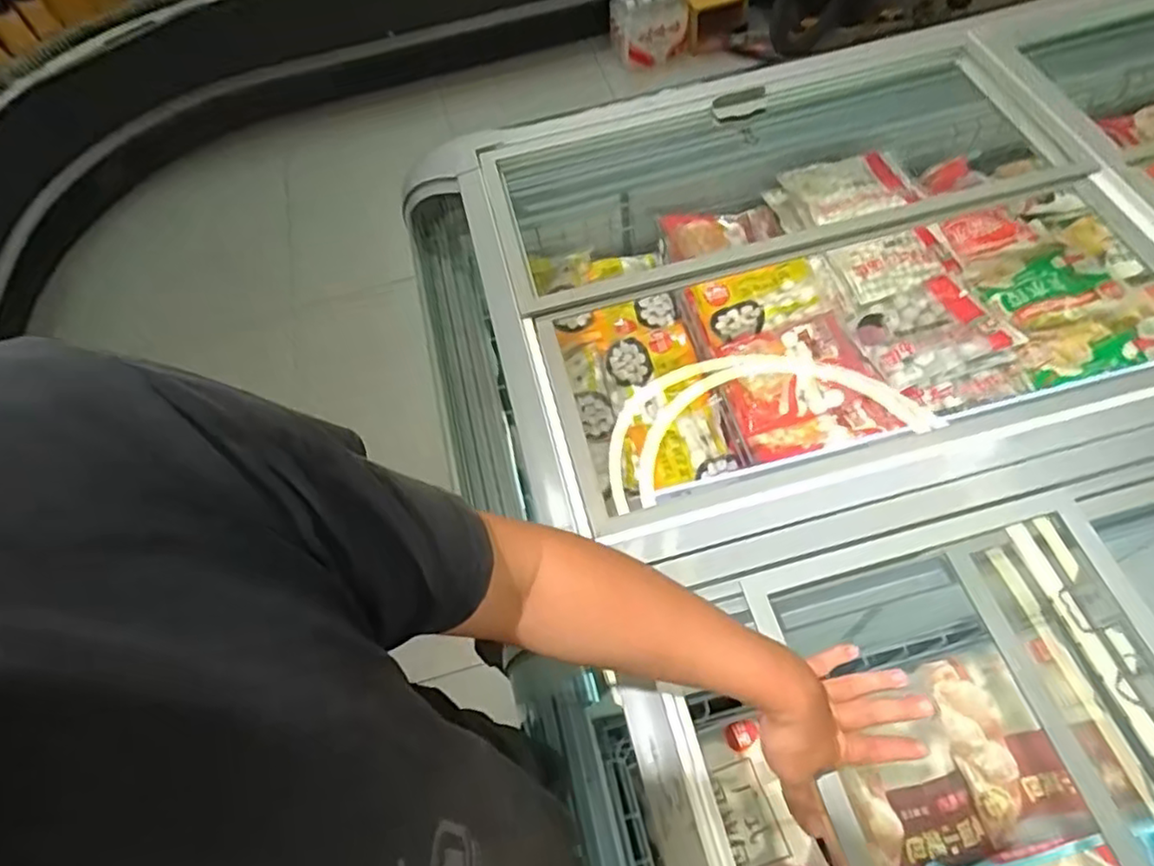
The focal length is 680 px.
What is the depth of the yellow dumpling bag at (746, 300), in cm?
119.1
